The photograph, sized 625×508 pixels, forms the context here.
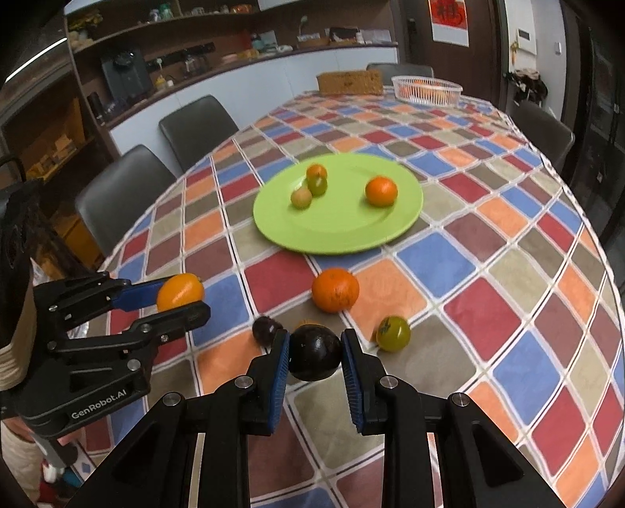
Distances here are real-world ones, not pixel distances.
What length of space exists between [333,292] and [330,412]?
0.10m

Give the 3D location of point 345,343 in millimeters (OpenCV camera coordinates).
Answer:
(15, 40, 103)

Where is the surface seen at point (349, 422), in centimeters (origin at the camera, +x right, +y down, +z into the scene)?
(2.7, 12.2, 14.7)

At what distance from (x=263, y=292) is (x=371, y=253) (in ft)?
0.39

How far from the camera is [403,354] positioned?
174 millimetres

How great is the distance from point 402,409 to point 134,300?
0.17 metres

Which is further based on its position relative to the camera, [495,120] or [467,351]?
[495,120]

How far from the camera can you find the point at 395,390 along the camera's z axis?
68mm

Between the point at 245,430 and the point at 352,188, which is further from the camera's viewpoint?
the point at 352,188

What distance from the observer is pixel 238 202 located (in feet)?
1.21

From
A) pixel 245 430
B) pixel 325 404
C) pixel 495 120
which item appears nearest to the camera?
pixel 245 430

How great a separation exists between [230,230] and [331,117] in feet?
1.56

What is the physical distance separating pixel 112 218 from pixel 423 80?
125.0cm

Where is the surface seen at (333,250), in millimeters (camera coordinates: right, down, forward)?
(20, -3, 236)

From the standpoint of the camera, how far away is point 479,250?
0.23m

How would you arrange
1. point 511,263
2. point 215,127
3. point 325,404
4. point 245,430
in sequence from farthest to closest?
point 215,127, point 511,263, point 325,404, point 245,430

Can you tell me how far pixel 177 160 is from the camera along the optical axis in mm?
887

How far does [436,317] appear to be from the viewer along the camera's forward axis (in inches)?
7.44

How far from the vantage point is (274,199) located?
0.33 metres

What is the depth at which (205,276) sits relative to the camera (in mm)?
273

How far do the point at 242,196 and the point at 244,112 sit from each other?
124.9 cm

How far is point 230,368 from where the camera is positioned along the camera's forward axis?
19.1 cm

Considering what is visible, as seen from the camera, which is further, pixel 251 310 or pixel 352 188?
pixel 352 188
